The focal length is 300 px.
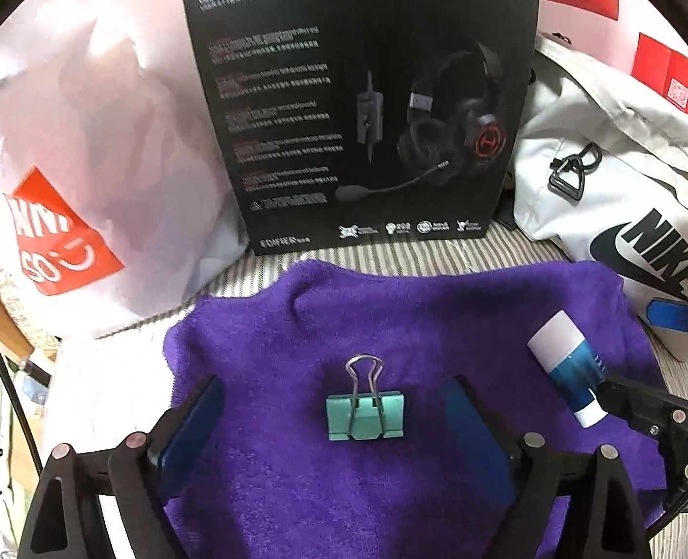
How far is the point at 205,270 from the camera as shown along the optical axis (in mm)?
218

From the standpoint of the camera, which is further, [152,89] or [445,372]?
[445,372]

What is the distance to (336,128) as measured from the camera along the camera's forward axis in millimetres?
169

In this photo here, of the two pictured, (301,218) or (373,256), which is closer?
(301,218)

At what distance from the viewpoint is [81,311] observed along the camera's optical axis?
0.505 ft

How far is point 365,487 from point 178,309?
0.634 feet

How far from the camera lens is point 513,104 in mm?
155

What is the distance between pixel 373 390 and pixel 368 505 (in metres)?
0.068

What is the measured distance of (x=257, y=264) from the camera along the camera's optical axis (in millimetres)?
246

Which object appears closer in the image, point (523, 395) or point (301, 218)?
point (523, 395)

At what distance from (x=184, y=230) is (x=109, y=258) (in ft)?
0.192

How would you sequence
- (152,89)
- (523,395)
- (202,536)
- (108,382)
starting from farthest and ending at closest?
(108,382)
(523,395)
(152,89)
(202,536)

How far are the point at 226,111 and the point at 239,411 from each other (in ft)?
0.592

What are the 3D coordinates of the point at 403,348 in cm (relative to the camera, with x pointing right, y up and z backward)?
(3.8, -4.3, -18.3)

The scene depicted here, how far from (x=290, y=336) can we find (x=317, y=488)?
9.0 cm

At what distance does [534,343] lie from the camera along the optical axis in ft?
0.542

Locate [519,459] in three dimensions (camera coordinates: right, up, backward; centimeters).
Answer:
(4.7, -4.7, -5.9)

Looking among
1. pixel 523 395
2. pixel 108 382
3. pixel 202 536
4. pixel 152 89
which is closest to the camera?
pixel 202 536

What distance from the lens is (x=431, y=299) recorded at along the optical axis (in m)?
0.179

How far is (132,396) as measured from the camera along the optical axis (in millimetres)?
172

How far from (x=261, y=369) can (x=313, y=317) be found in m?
0.046

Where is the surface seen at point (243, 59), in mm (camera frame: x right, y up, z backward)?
(-54, 123, -126)

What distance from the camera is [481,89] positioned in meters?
0.149
